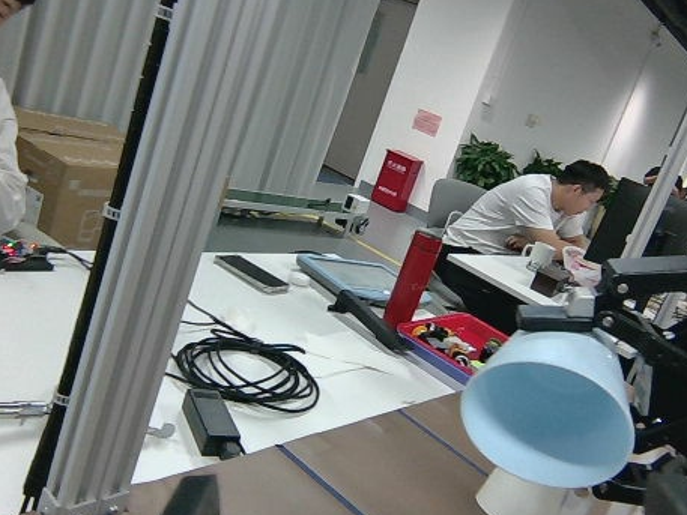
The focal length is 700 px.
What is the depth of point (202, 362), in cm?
105.5
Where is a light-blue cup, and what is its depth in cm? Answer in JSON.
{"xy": [547, 406], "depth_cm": 41.1}
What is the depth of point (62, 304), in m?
1.079
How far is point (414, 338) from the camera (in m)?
1.410
